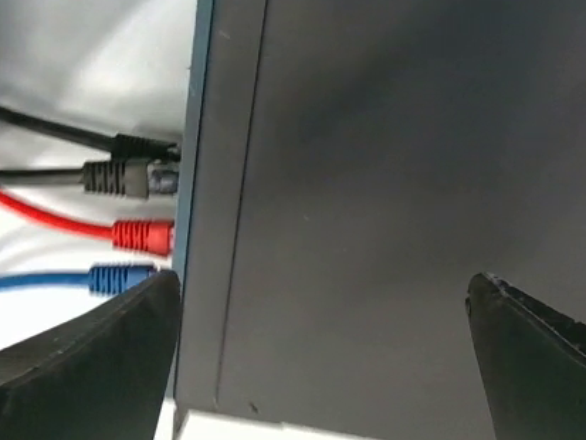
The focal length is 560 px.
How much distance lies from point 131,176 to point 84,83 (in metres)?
0.053

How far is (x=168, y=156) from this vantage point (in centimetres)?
20.5

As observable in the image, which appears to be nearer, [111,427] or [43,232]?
[111,427]

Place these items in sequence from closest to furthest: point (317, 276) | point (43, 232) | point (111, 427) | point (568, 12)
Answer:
point (111, 427)
point (568, 12)
point (317, 276)
point (43, 232)

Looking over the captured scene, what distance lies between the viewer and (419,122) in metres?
0.169

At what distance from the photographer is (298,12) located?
16.3 centimetres

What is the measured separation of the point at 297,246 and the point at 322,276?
0.013 meters

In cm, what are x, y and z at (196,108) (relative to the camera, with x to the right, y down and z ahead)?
(-3.0, -3.5, 17.5)

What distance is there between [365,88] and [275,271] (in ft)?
0.219

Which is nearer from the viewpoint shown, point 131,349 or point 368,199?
point 131,349

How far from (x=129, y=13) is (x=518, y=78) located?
0.141 metres

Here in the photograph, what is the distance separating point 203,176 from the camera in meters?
0.181

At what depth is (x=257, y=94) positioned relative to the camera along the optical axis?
0.171 metres

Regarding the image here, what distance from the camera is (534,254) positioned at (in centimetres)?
17.7

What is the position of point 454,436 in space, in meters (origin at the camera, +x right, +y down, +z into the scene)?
(0.059, 0.079, 0.199)

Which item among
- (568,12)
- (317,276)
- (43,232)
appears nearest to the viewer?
(568,12)

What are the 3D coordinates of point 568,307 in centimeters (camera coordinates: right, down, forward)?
(9.3, 2.9, 18.1)

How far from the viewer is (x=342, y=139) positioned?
17.3cm

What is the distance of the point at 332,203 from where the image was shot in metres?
0.179

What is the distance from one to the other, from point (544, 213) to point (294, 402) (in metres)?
0.109

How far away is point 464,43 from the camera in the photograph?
0.161 meters

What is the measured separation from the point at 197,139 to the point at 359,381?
0.101 meters

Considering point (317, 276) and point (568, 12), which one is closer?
point (568, 12)
